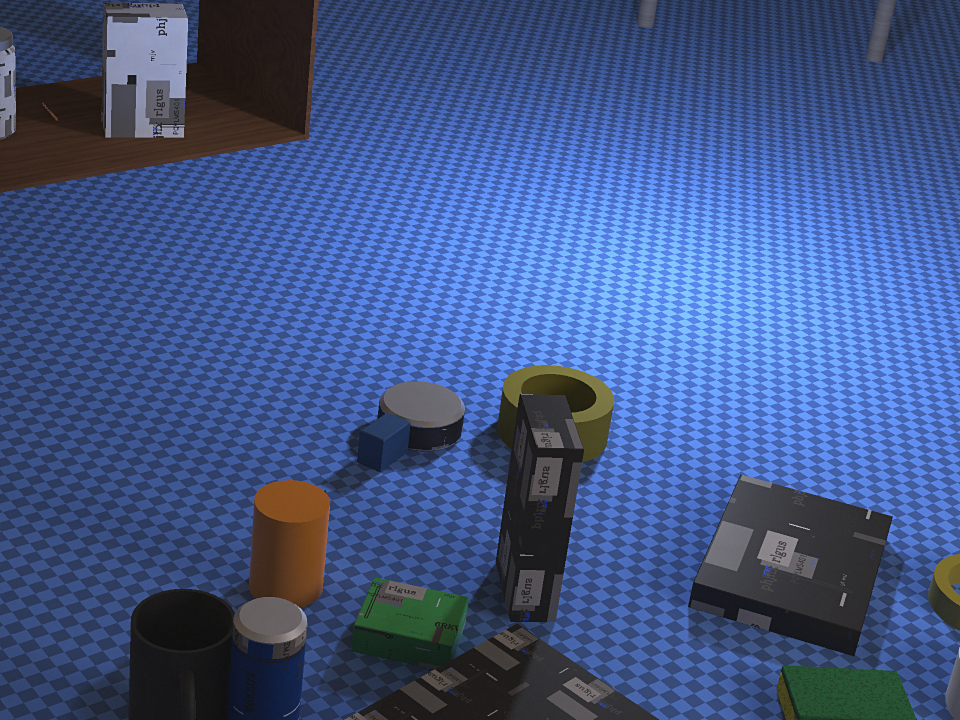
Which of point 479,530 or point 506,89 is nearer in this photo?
point 479,530

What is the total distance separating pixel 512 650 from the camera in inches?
56.81

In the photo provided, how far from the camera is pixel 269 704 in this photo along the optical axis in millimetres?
1317

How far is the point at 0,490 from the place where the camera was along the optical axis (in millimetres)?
1643

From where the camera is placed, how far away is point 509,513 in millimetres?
1574

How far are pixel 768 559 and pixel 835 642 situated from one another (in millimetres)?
104

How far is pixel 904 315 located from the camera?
2.169m

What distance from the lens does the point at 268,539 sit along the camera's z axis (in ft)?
4.951

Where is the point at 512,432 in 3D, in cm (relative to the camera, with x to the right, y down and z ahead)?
(3.2, 7.1, 179.6)

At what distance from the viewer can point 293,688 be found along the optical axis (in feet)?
4.340

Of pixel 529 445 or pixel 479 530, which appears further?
pixel 479 530

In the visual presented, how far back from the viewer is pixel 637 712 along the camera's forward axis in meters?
1.394

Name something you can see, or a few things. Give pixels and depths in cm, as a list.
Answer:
- box [792, 564]: 163.3 cm

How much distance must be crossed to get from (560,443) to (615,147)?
1116mm

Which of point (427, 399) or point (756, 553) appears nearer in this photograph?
point (756, 553)

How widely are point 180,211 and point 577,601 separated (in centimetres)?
84.2

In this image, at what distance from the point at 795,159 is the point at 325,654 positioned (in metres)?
1.326

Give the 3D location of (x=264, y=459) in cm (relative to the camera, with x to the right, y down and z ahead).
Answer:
(-20.5, 9.5, 173.7)
